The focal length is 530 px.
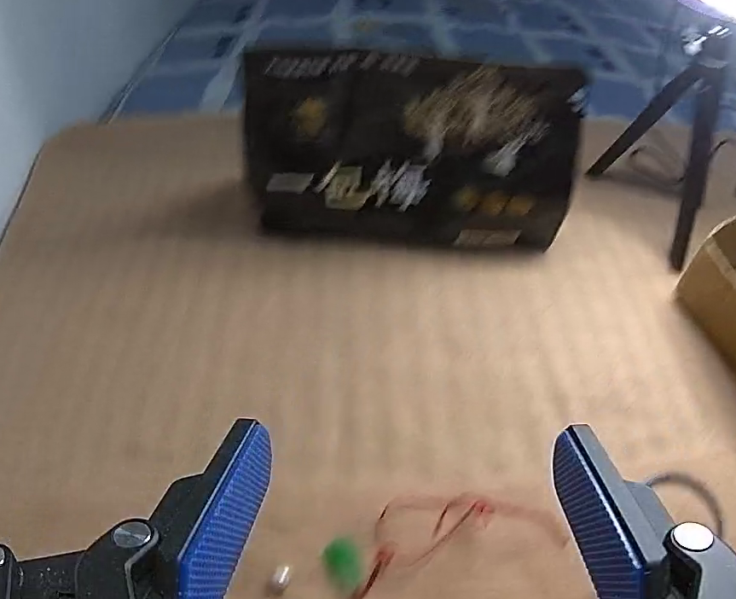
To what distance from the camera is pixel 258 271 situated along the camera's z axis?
376 mm

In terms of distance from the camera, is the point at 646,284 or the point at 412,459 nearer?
the point at 412,459

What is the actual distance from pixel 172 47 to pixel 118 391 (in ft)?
2.034

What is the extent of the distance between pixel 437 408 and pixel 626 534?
0.769 ft

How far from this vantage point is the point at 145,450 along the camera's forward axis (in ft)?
0.924

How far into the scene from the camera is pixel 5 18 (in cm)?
35.4

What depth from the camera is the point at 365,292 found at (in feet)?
1.196

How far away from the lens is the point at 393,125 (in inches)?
13.31

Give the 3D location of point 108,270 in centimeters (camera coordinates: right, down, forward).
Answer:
(-20.2, -2.2, 37.3)

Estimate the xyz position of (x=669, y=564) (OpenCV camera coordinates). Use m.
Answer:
(0.047, 0.042, 0.065)

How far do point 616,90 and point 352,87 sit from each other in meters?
0.484

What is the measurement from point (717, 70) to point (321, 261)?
34.3 centimetres

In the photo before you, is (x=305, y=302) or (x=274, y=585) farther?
(x=305, y=302)

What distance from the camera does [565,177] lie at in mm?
346

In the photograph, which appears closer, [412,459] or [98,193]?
[412,459]

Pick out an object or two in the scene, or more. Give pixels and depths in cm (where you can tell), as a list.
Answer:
- small silver bead (279,579): 23.4 cm
- tripod (699,139): 34.1 cm
- black snack bag (411,159): 35.3 cm
- red cord (382,560)

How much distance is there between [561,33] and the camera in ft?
2.498

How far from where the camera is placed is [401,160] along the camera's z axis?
0.354 metres
